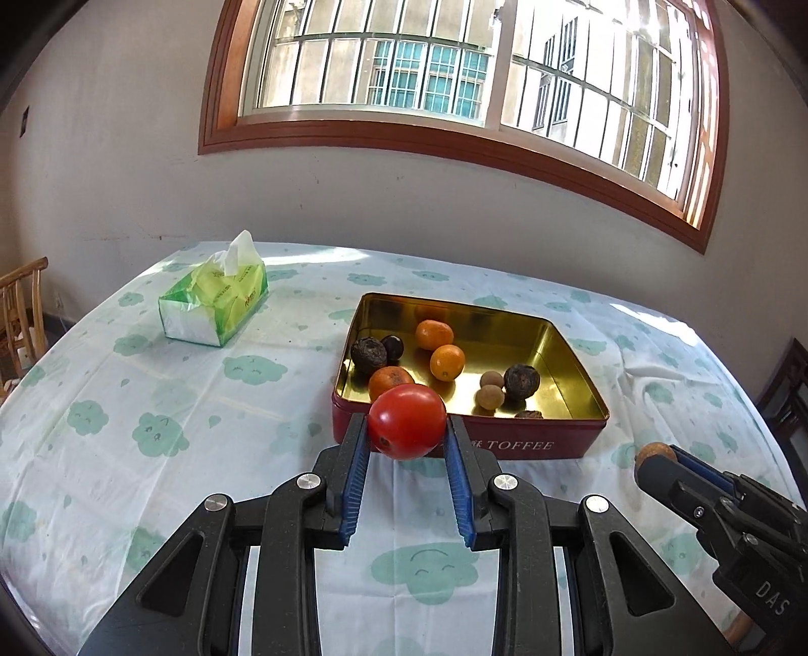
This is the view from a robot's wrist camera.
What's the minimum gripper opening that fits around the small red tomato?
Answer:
2.9 cm
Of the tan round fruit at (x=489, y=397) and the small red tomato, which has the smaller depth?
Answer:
the small red tomato
